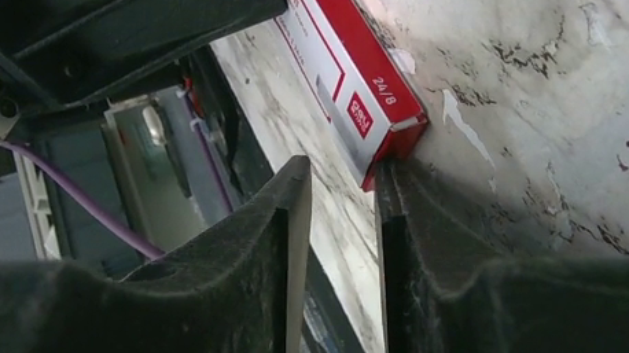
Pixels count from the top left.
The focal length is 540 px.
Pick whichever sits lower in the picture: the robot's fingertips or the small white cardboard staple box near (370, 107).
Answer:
The robot's fingertips.
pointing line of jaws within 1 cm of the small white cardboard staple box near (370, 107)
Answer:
No.
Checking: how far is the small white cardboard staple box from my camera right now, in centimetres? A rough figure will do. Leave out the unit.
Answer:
14
